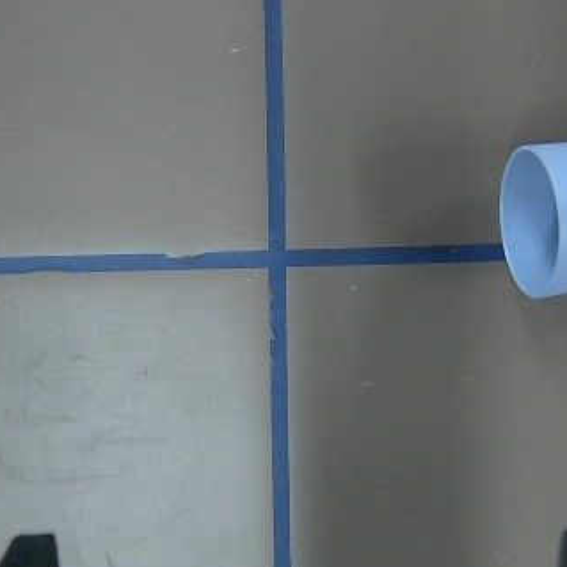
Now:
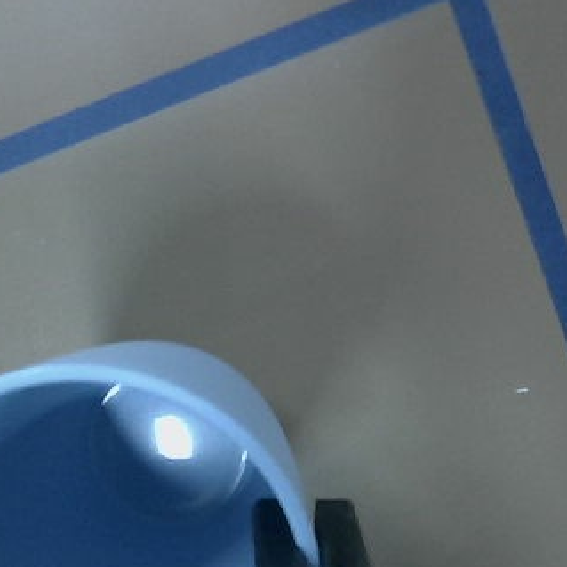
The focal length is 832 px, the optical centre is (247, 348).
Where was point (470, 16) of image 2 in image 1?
out of view
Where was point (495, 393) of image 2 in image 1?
[220, 44]
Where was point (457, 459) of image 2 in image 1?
[190, 75]
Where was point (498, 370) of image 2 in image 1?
[225, 32]
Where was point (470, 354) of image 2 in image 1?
[213, 18]
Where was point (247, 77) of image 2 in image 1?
out of view
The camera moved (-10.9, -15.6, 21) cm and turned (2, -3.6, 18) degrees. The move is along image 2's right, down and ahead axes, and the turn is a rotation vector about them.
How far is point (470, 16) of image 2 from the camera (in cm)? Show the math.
Match in image 1: out of view, so can't triangulate
Estimated depth ≈ 23.9 cm
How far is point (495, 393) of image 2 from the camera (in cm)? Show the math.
Match in image 1: (220, 44)
Lens distortion: small
With the camera's turn undone = (220, 44) rotated by (-2, 3.6, -18) degrees = (185, 92)
Disparity in x = 185 - 495 = -310 px
Pixels from centre = 185 - 247 = -62 px
Depth = (focal length * move right - pixels from centre * move ahead) / disparity = (832 * (-10.9) - (-62) * 21) / (-310) = (-9068.8 - (-1302)) / (-310) = -7766.8 / (-310) = 25.1 cm
